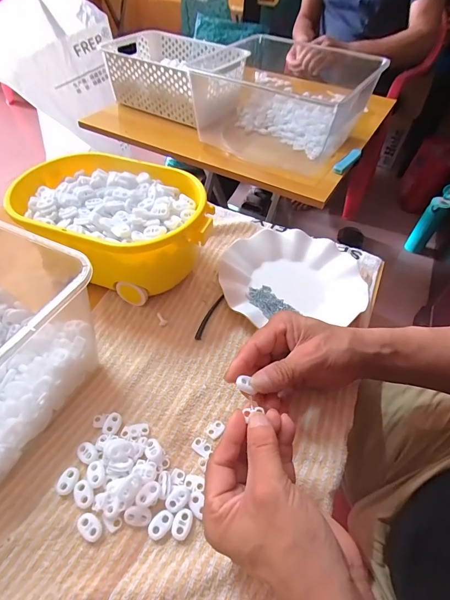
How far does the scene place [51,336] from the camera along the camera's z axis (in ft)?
1.048

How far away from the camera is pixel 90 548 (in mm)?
256

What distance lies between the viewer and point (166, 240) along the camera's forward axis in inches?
13.90

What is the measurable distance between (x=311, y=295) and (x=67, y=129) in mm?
1199

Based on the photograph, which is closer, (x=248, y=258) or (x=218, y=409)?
(x=218, y=409)

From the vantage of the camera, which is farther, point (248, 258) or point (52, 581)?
point (248, 258)

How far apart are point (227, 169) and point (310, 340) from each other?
469 mm

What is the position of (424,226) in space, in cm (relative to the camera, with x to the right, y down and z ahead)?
(71.4, -26.2, 121.4)

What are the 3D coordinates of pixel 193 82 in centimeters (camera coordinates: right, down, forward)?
(-6.4, -43.5, 67.7)

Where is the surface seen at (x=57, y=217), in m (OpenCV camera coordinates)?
(-0.197, -0.097, 0.387)

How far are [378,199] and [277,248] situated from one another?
123.1 cm

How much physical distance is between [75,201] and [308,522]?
15.86 inches

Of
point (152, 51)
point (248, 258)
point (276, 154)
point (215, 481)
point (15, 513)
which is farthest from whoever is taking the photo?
point (152, 51)

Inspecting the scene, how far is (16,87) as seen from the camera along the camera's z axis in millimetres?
1082

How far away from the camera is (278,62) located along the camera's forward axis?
111.3 centimetres

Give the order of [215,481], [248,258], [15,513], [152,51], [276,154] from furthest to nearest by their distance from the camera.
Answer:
[152,51] > [276,154] > [248,258] > [15,513] > [215,481]

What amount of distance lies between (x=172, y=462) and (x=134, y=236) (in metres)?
0.239

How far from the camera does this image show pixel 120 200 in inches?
16.07

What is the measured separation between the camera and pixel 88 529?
0.259 metres

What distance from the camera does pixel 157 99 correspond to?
76.4 centimetres

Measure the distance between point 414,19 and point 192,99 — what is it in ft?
2.590

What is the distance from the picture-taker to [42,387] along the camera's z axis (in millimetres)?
282

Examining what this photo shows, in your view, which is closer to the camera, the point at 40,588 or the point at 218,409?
the point at 40,588
